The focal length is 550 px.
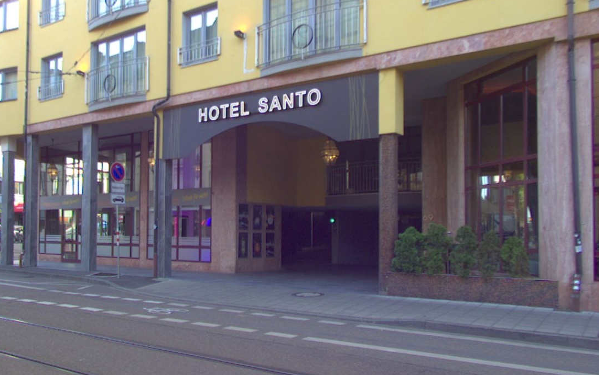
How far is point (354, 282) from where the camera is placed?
16.8 meters

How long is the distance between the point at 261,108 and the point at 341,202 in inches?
280

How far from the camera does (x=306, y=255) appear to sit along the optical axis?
31213mm

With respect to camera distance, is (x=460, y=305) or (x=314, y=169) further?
(x=314, y=169)

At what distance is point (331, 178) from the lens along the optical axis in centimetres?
2089

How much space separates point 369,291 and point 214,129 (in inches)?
230

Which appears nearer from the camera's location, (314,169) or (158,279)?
(158,279)

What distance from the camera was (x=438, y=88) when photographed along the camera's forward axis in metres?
14.9

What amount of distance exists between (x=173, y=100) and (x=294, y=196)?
7150 mm

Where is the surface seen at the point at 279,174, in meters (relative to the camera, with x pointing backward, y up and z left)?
(-20.59, 0.47, 0.78)

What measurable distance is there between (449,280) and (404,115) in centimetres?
372

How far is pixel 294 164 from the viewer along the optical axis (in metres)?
21.6

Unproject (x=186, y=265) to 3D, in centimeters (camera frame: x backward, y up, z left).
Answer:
(-1891, -267, 398)

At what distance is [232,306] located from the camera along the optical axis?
11650 mm

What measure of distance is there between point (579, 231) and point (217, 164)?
36.4ft

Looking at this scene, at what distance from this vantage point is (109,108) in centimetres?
1698

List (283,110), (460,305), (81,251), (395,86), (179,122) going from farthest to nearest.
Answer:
1. (81,251)
2. (179,122)
3. (283,110)
4. (395,86)
5. (460,305)

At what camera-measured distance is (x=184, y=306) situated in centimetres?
1174

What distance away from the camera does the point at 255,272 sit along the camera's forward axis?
1882 centimetres

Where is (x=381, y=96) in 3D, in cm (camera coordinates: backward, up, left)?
(-1278, 195, -177)

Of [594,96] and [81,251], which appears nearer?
[594,96]

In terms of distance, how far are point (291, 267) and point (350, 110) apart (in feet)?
39.4

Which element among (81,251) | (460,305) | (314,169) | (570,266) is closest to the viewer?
(570,266)
